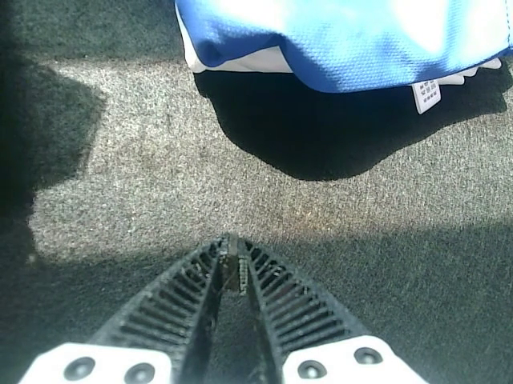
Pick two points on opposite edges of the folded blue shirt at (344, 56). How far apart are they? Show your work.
Physical size ≈ 14.8 cm
Endpoints: (185, 56), (499, 56)
Apparent size = 499 − 185 = 314 px
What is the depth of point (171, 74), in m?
0.174
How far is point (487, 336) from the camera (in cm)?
17.4
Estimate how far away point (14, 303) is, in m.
0.139
